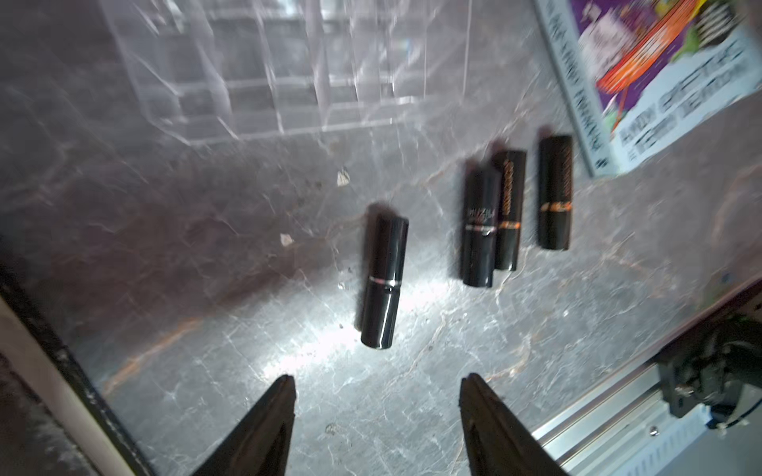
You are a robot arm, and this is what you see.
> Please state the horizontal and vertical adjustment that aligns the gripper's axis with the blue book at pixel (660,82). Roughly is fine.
21 centimeters to the right, 9 centimeters up
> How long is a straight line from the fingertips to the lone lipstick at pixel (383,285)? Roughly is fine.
around 7 centimeters
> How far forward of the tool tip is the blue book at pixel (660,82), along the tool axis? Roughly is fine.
around 17 centimeters
